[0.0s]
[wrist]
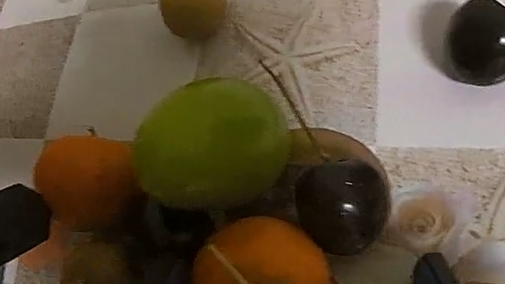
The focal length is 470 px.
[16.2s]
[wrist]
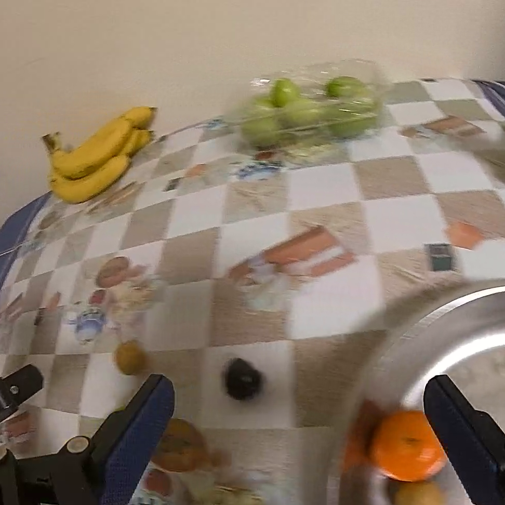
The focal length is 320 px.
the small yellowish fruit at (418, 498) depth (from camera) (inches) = 5
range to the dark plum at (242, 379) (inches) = 8
